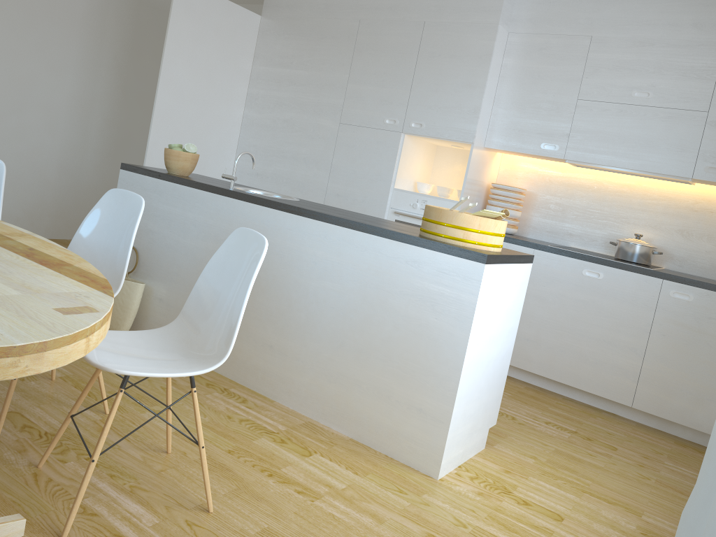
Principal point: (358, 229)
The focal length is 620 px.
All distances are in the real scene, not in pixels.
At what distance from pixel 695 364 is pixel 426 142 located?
2.52 meters

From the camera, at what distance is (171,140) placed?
509 centimetres

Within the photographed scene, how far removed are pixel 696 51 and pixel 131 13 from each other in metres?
4.95

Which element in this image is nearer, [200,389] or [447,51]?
[200,389]

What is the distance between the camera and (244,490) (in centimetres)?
216

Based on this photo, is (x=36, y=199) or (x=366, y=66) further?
(x=36, y=199)

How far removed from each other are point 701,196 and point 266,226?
9.74ft

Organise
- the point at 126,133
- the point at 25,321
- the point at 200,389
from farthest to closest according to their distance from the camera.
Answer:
the point at 126,133
the point at 200,389
the point at 25,321

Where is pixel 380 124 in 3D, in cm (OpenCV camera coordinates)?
(17, -82, 488)

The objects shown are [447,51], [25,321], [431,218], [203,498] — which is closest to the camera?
[25,321]

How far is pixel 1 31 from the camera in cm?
512

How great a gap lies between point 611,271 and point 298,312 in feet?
6.89

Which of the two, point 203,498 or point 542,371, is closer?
point 203,498

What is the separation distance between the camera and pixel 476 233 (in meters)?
2.63

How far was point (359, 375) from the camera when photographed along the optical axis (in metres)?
2.76

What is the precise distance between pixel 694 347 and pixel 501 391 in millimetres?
1430

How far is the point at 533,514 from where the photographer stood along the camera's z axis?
2412mm

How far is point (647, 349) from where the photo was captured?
376cm

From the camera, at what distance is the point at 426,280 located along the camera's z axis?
260 cm

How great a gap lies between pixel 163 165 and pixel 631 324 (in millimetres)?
3688

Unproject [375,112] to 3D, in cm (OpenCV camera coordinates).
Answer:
(14, -92, 490)

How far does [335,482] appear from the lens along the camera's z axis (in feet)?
7.71

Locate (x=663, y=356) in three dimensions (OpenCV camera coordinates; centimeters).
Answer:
(184, 76, 371)
